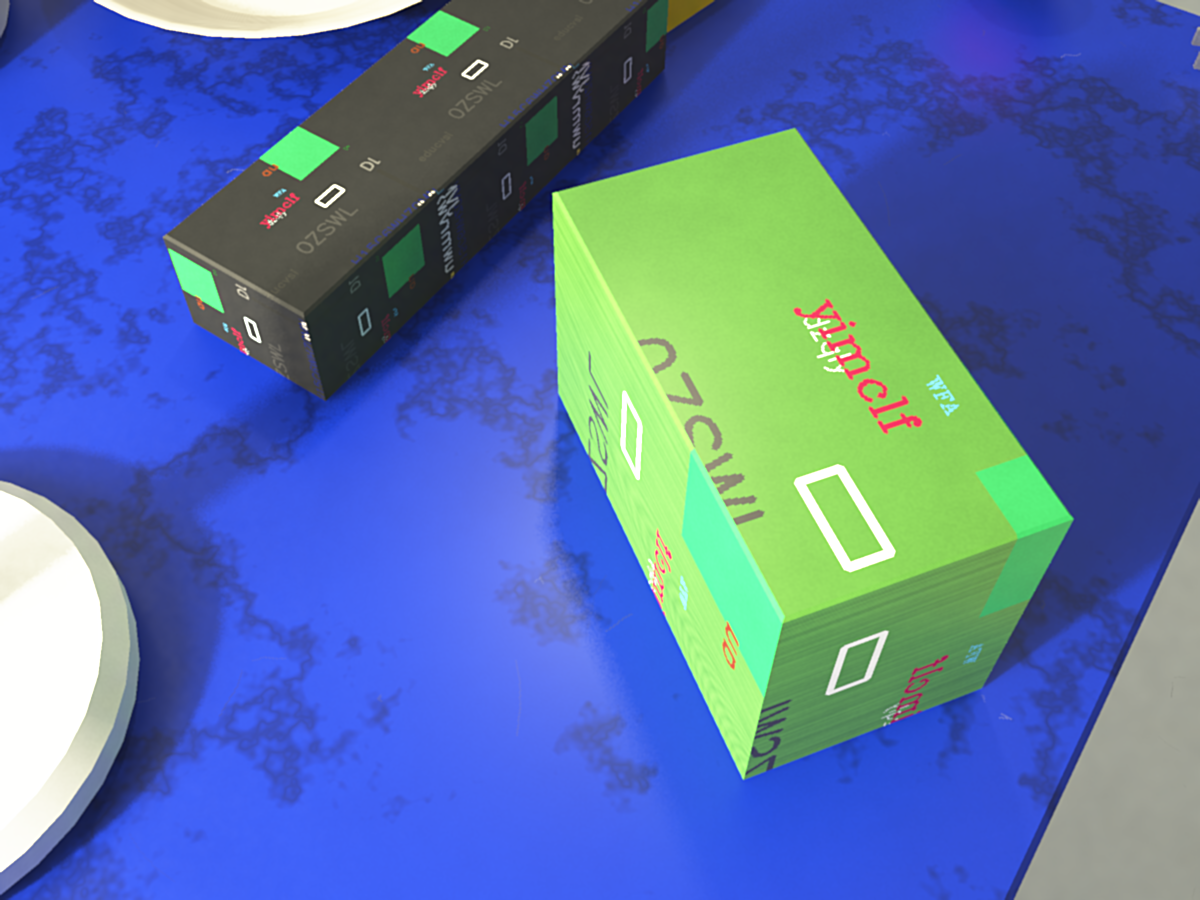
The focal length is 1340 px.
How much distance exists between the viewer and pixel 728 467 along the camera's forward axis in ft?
0.87

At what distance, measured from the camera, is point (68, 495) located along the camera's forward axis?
353 mm

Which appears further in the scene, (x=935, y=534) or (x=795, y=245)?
(x=795, y=245)

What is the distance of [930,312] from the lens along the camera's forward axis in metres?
0.39

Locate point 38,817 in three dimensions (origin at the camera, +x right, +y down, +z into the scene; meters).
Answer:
(-0.120, 0.078, 0.287)

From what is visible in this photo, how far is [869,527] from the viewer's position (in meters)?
0.26

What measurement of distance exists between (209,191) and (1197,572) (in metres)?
1.07

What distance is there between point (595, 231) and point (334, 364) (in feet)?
0.32

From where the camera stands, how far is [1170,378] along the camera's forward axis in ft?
1.24

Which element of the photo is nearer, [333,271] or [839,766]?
[839,766]

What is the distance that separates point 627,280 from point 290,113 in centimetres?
19.6

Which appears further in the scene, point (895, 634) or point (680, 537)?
point (680, 537)

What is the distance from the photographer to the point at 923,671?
29.6 cm

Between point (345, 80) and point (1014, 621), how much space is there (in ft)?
0.94

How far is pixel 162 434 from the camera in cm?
36.5

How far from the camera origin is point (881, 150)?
0.43 m

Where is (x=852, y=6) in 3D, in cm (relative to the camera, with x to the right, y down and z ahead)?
(9.0, -15.7, 47.6)
